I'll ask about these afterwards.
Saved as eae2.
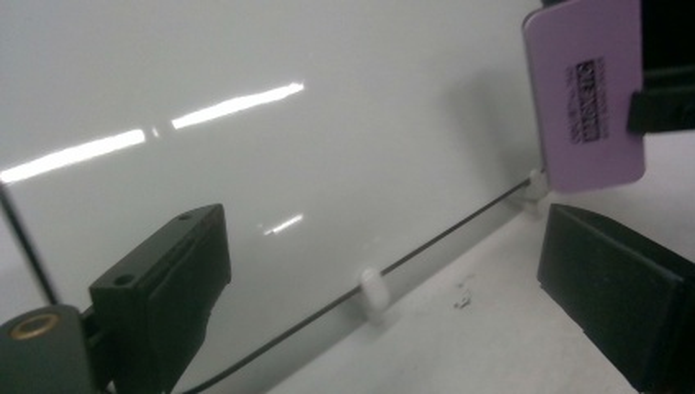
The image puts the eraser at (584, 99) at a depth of 197 mm.
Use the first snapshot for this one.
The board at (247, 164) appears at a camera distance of 170 mm.
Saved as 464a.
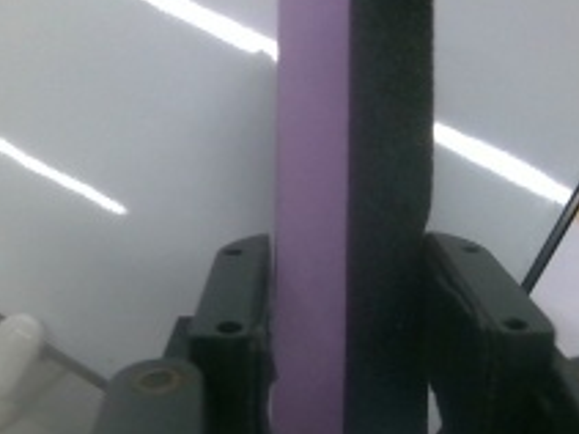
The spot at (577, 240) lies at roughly 337 mm from the camera.
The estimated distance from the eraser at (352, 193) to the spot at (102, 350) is 89 mm.
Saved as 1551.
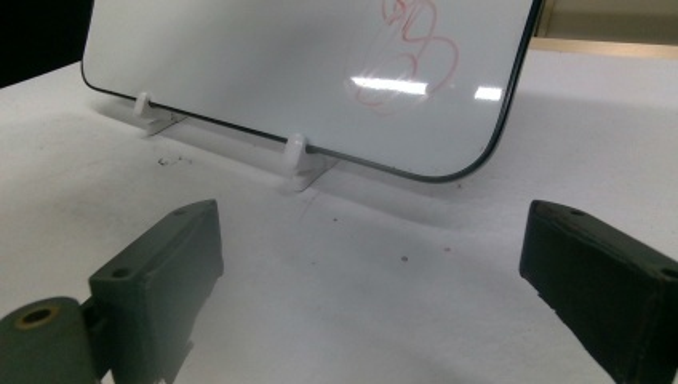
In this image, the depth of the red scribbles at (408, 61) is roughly 179 mm.
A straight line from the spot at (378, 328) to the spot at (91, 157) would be 273 mm long.
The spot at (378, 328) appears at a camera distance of 146 mm.
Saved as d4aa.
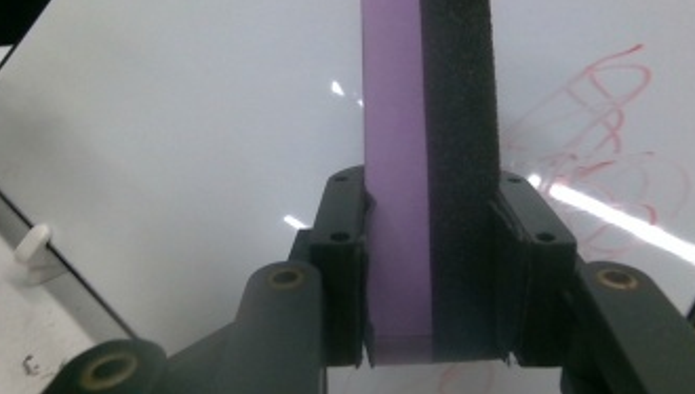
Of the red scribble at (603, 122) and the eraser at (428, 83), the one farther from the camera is the red scribble.
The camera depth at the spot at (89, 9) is 293 mm.
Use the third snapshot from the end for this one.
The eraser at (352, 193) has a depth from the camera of 97 mm.
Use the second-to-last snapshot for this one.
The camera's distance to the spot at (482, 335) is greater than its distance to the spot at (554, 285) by 55 mm.
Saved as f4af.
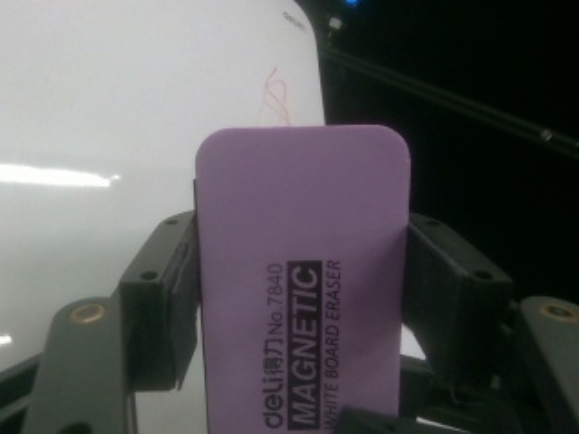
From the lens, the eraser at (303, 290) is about 86 mm away.
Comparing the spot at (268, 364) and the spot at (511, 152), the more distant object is the spot at (511, 152).
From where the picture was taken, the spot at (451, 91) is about 958 mm away.
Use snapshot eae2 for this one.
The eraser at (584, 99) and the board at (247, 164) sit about 185 mm from each other.
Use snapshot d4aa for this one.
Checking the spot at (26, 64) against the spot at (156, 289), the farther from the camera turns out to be the spot at (26, 64).
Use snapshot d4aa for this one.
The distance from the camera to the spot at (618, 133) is 167 mm.
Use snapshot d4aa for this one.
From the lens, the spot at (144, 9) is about 274 mm away.
